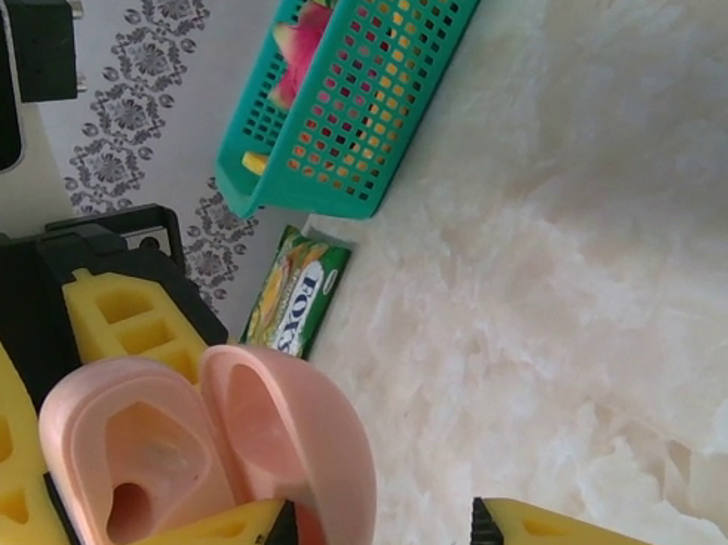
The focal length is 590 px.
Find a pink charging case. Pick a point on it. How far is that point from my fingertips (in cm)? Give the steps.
Where the fingertips would meet: at (386, 527), depth ≈ 9.3 cm
Pink charging case: at (150, 456), depth ≈ 8.7 cm
Ahead = object depth − fingertip depth = 8.7 − 9.3 = -0.6 cm
Right of the fingertips ≈ -3.6 cm
Down from the fingertips ≈ -1.3 cm
Distance = √(ahead² + right² + down²) = √((-0.6)² + (-3.6)² + (-1.3)²) = 3.9 cm
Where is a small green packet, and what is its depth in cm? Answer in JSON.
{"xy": [301, 282], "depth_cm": 51.8}
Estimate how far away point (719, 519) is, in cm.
18.6
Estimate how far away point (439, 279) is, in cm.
37.4
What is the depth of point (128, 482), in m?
0.087
